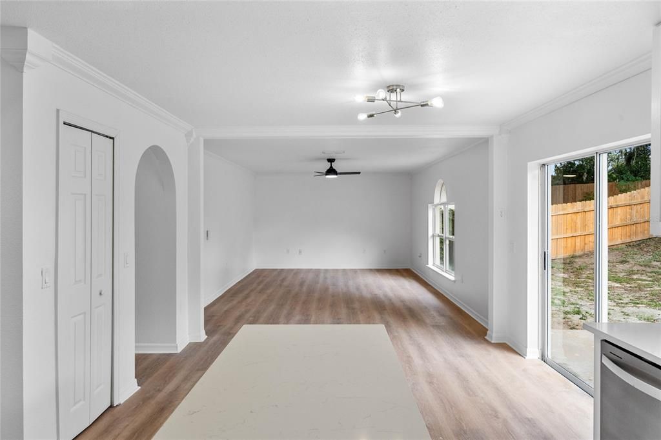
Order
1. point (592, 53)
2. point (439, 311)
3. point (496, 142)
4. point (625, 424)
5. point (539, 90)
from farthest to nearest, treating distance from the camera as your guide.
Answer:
point (439, 311)
point (496, 142)
point (539, 90)
point (592, 53)
point (625, 424)

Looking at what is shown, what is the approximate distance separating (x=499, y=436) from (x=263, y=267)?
25.6 feet

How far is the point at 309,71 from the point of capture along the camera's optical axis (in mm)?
2602

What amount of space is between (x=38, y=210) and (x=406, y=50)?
231cm

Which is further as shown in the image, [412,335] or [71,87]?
[412,335]

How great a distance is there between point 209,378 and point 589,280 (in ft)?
10.4

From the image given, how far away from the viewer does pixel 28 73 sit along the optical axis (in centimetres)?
206

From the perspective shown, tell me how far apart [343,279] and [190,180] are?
463cm

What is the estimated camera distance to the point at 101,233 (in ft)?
9.13

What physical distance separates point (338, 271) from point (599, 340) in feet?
24.2

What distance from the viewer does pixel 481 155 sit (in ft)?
16.6

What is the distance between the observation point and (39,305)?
2131 mm

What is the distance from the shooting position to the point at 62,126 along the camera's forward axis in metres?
2.32

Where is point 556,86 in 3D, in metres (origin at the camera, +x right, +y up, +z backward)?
(1.73, 1.03, -2.90)

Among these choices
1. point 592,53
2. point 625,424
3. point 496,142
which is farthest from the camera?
point 496,142

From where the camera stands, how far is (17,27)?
6.43ft

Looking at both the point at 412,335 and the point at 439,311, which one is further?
the point at 439,311

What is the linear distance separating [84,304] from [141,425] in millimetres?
954

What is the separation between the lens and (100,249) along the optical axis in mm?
2770

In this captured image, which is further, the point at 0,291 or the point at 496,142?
the point at 496,142

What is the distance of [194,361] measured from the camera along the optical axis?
381 cm

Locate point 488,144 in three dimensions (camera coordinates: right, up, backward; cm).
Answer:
(196, 93, -469)

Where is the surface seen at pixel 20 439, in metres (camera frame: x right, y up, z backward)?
(-1.65, -1.17, -2.01)
